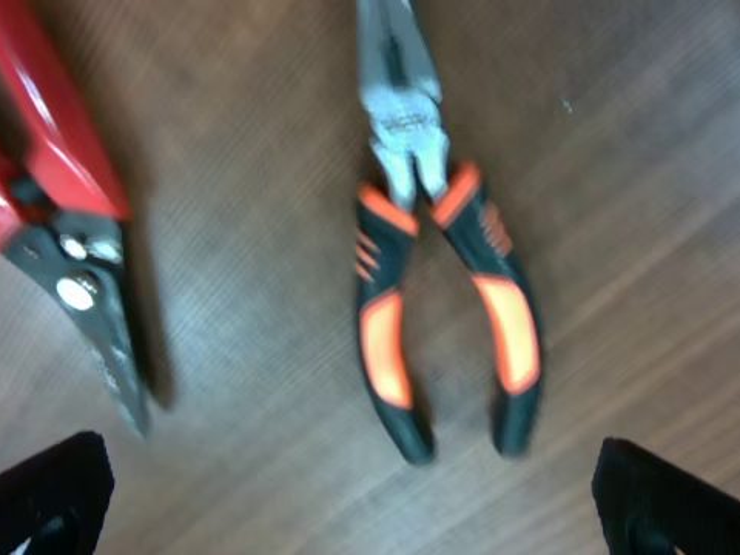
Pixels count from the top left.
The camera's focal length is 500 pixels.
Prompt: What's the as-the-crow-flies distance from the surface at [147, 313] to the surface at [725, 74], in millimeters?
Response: 181 mm.

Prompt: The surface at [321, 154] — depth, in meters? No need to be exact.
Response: 0.14 m.

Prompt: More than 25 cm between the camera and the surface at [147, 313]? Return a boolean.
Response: False

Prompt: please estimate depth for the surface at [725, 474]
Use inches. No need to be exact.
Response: 7 in.

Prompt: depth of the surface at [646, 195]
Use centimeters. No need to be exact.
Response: 14 cm.

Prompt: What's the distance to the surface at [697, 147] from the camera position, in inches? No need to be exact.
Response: 5 in.

